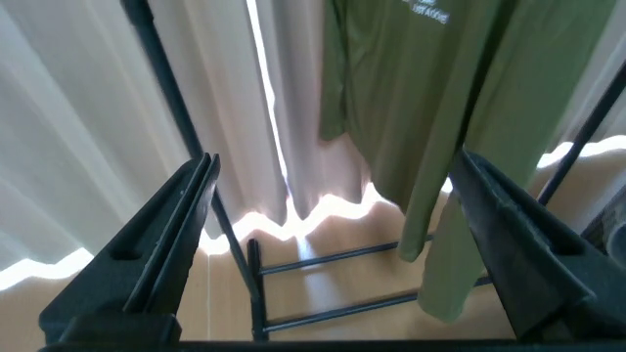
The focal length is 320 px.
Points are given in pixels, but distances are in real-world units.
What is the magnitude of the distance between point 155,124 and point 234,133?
16.2 cm

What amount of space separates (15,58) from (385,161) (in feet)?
2.115

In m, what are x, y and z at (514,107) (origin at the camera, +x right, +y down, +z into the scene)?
(0.213, -0.073, 0.328)

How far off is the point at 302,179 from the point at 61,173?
1.817ft

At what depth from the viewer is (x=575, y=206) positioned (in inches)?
38.56

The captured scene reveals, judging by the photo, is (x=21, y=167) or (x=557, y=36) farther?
(x=21, y=167)

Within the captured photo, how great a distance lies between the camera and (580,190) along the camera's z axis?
1.020 metres

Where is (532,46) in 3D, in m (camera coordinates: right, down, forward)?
(0.207, -0.122, 0.292)

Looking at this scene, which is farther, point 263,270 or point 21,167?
point 263,270

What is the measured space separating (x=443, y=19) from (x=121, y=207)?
81.0cm

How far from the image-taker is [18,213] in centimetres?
74.6

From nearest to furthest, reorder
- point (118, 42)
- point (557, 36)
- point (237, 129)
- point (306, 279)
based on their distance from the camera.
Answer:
point (557, 36)
point (118, 42)
point (237, 129)
point (306, 279)

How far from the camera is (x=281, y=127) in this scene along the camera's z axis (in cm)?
70.3

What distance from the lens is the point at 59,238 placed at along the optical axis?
2.712 ft

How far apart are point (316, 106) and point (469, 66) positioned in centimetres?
39.3

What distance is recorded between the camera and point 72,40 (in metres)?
0.521

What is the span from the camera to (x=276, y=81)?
2.045 ft

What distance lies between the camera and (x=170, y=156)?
28.32 inches

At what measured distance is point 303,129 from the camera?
2.402 feet

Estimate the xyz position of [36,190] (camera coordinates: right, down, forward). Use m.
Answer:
(-0.625, 0.030, 0.716)

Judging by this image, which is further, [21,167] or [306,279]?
[306,279]

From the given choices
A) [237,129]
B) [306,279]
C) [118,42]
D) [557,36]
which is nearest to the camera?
[557,36]

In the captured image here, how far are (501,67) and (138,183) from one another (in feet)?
2.505
